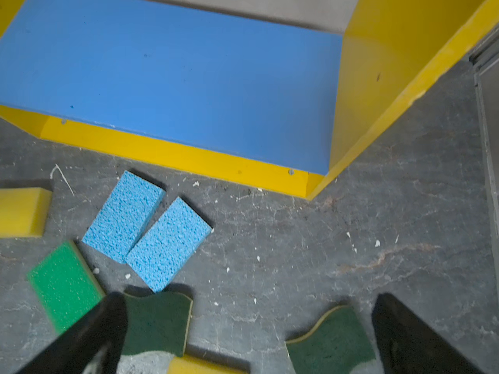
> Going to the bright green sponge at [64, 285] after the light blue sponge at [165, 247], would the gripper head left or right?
left
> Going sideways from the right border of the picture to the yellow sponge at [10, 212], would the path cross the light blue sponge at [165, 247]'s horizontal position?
yes
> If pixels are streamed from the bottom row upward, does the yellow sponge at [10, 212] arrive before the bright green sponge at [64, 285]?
no
